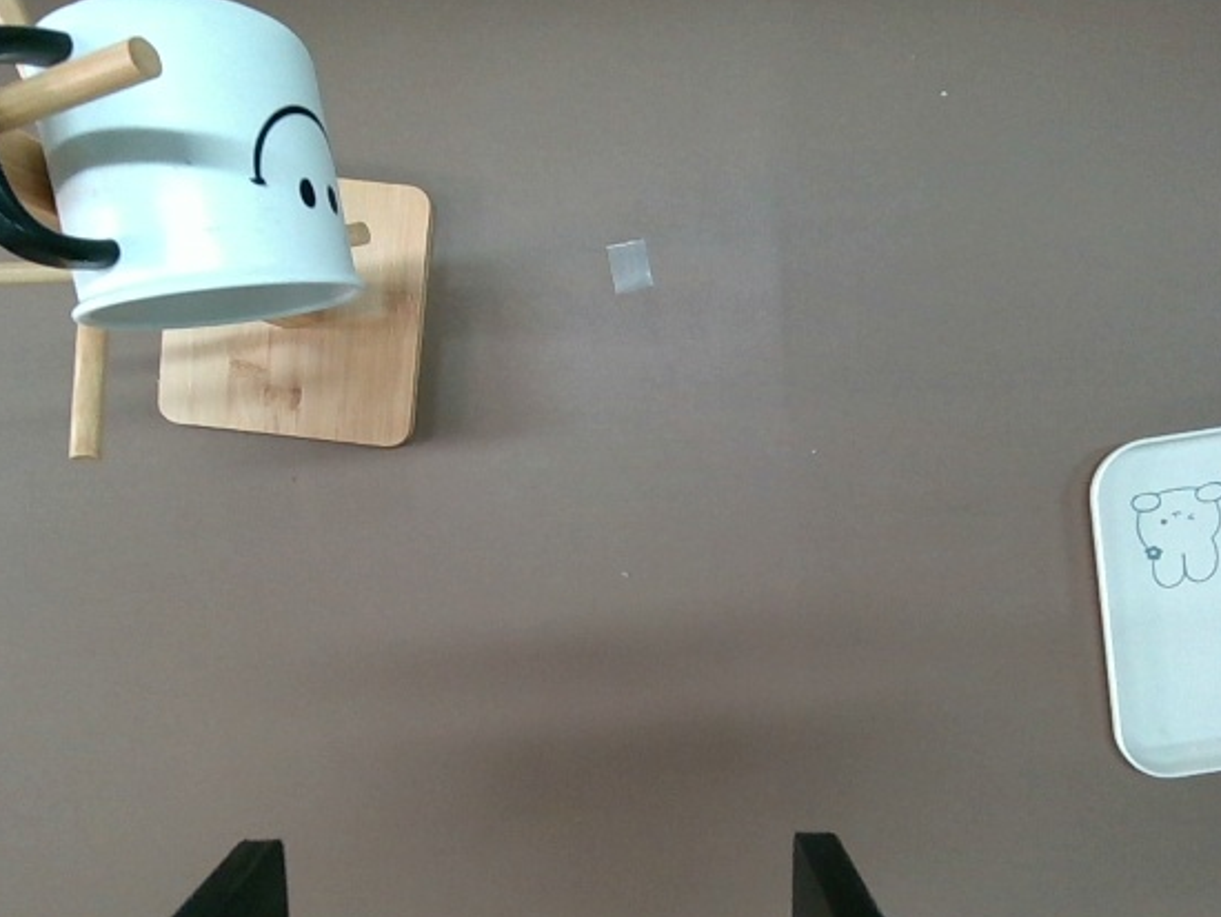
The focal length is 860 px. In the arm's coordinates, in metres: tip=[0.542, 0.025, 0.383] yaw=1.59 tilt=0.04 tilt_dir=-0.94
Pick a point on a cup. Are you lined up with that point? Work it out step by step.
Cup: at (196, 176)
Where the gripper would land: (606, 559)
Gap right in the picture ≈ -0.111 m
Gap up in the picture ≈ 0.160 m
Picture right, in the arm's axes = (cos(yaw), sin(yaw)) = (cos(1.59), sin(1.59)) = (-0.019, 1.000)
Picture up, in the arm's axes = (-sin(yaw), cos(yaw)) = (-1.000, -0.019)
Move = gap right × picture right + gap up × picture up = -0.111 × (-0.019, 1.000) + 0.160 × (-1.000, -0.019) = (-0.158, -0.114) m
New position = tip + move = (0.542, 0.025) + (-0.158, -0.114) = (0.384, -0.089) m
Distance to move = √((-0.158)² + (-0.114)²) = 0.195 m
Lined up (within 0.02 m)? 0.195 ≥ 0.02, so no
